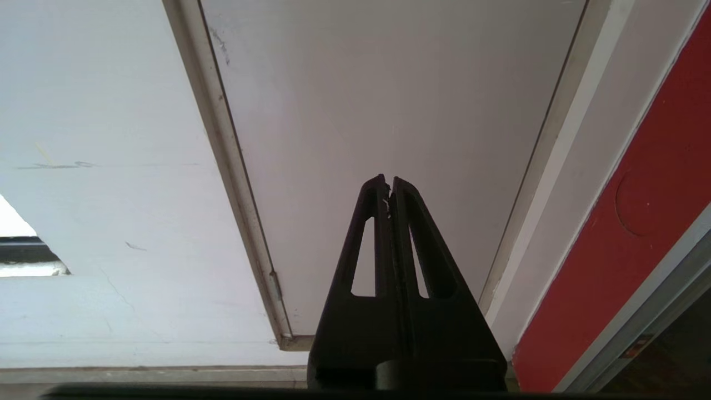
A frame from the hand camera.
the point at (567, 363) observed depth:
0.734 m.
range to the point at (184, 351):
1.029 m.
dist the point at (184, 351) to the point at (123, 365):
0.233 m.
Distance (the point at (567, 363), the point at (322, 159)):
0.651 m.
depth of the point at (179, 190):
0.635 m.
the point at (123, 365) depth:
1.086 m.
